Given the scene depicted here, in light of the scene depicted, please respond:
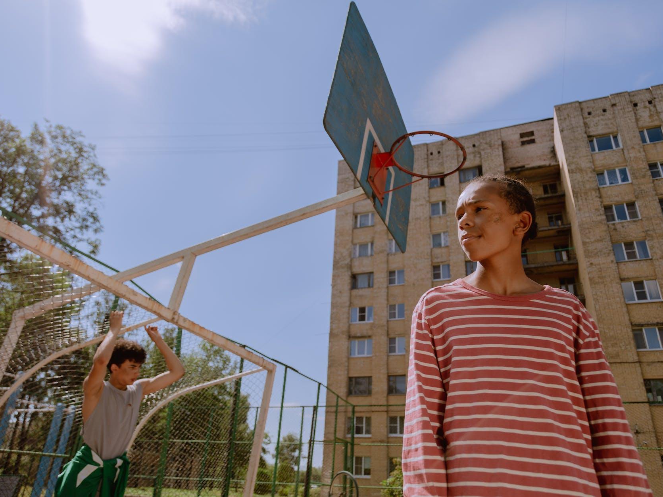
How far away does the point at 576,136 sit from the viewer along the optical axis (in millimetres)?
26278

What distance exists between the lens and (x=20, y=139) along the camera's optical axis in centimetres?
2002

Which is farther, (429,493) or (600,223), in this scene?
(600,223)

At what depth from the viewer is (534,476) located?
1.14m

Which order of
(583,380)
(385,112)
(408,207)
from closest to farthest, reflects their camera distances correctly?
(583,380) → (385,112) → (408,207)

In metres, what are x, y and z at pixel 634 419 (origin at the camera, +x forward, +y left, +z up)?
(19.31, -12.52, -7.05)

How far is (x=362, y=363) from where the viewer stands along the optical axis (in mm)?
26123

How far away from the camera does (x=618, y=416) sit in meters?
1.31

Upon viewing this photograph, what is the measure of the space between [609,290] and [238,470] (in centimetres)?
1886

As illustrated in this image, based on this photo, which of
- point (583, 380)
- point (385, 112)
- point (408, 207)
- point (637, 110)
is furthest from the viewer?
point (637, 110)

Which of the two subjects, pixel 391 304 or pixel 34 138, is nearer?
pixel 34 138

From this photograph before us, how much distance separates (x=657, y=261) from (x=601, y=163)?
20.3ft

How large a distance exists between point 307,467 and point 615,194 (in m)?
21.9

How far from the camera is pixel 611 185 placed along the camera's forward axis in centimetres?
2478

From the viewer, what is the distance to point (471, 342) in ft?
4.44

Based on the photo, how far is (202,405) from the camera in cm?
984

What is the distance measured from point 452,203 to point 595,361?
27.9 metres

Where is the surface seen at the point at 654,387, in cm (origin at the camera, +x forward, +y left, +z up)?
(2015, -1391, -599)

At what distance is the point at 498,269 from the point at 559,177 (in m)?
30.0

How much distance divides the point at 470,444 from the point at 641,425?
74.8 ft

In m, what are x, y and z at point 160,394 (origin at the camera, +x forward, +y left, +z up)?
(7.60, 2.77, -2.37)

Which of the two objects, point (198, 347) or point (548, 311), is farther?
point (198, 347)

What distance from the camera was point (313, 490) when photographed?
71.3ft
